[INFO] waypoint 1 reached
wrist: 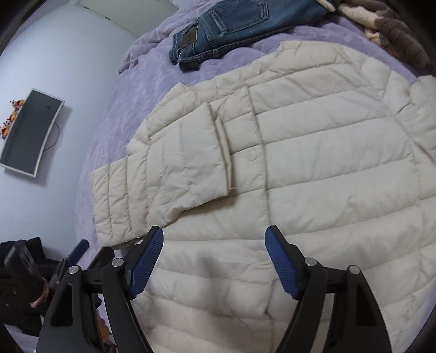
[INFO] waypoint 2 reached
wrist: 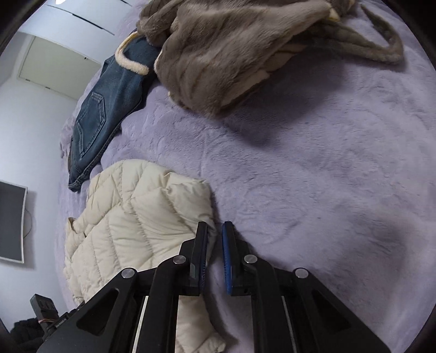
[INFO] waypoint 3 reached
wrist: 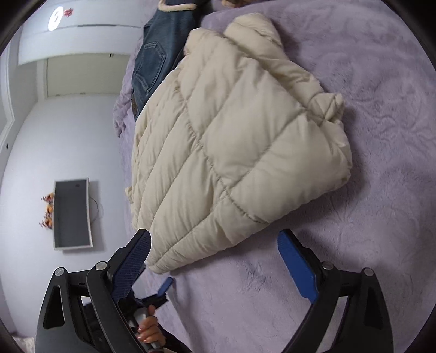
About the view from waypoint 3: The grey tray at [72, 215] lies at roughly 117.1 centimetres from the camera.
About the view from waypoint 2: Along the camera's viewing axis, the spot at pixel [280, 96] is 11.4 centimetres out.
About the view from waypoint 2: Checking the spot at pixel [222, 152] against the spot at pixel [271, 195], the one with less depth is the spot at pixel [271, 195].
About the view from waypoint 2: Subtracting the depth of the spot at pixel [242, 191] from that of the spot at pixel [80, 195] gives 22.9 centimetres.
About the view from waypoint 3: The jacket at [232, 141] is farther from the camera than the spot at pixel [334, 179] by 2.8 centimetres.
